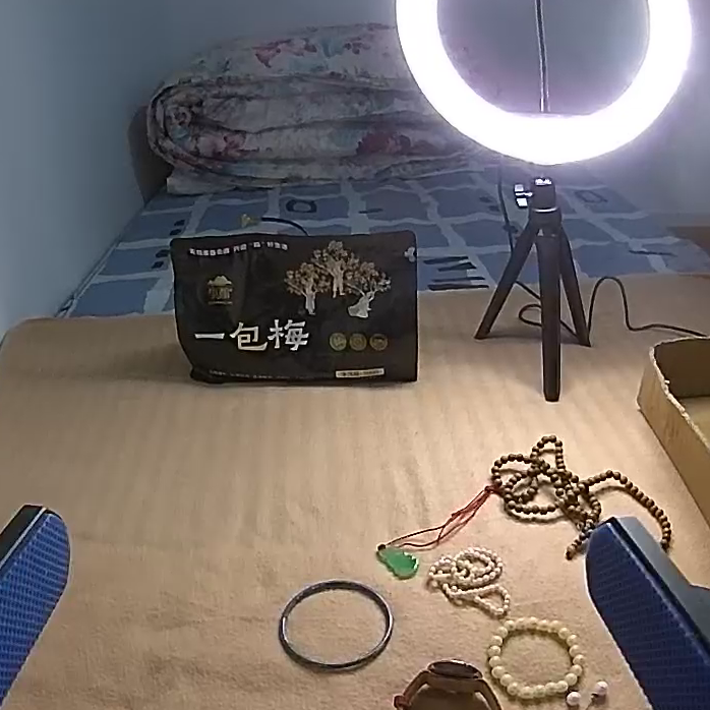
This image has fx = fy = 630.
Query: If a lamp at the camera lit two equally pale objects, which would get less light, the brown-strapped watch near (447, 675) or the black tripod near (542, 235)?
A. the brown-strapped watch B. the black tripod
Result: B
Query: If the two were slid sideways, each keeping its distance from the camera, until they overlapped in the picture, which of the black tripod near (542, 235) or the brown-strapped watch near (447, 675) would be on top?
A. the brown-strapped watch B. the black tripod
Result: A
